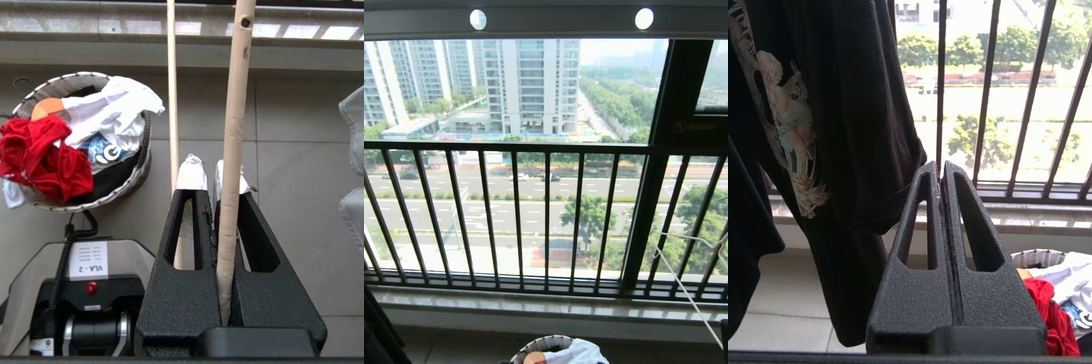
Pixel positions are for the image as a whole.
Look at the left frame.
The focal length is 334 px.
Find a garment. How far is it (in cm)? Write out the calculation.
Pixel: (41, 156)
Opposite edges: (37, 119), (49, 200)
Size in the image = sqrt((49 - 37)^2 + (200 - 119)^2) = 82 px
True size ≈ 18.3 cm
Depth = focal length * true size / size in the image = 334 * 18.3 / 82 = 74.5 cm
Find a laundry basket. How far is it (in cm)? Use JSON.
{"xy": [57, 88], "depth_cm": 85.6}
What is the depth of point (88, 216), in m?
1.093
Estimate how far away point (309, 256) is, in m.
1.116
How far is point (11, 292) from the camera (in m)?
0.866
